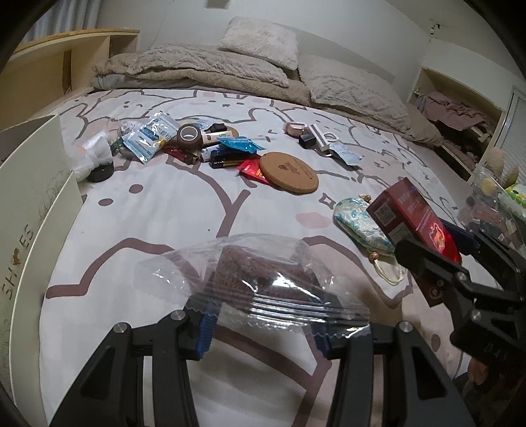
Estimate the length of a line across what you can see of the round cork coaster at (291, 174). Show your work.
Physical size ≈ 9.6 cm
Opposite edges: (260, 158), (317, 187)
Apparent size = √((317 − 260)² + (187 − 158)²) = 64 px
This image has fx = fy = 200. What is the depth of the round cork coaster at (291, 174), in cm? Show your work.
Depth = focal length × physical size / apparent size = 200 × 9.6 / 64 = 30.0 cm
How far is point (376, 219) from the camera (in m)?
0.12
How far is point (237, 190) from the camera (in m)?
0.26
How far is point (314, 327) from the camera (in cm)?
7.0
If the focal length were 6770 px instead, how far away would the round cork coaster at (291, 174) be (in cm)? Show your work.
Depth = focal length × physical size / apparent size = 6770 × 9.6 / 64 = 1015.5 cm
